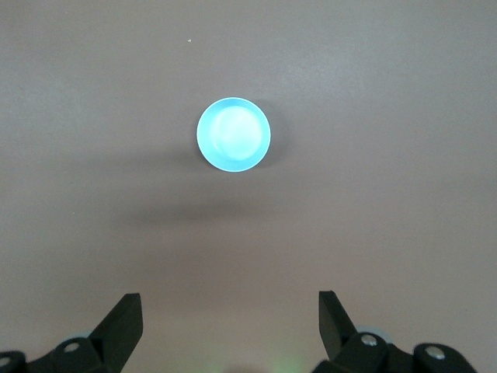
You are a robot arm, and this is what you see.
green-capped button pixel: not visible
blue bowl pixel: (233, 134)
